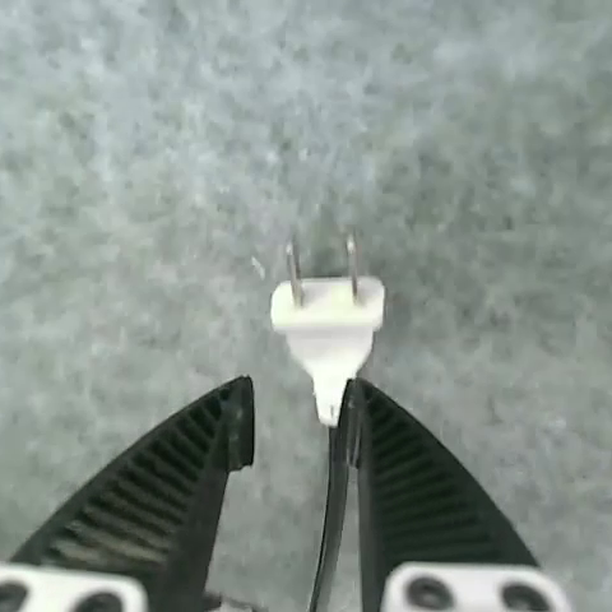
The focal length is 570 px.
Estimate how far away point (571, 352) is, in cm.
13.8
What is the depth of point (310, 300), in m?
0.131
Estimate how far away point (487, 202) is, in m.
0.121
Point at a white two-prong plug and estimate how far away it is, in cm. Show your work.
Pixel: (329, 318)
Edges: (270, 309), (373, 340)
Apparent span = sqrt((373 - 270)**2 + (340 - 309)**2) = 108 px
Actual span ~ 2.5 cm
Distance = focal length * actual span / apparent span = 570 * 2.5 / 108 = 13.2 cm
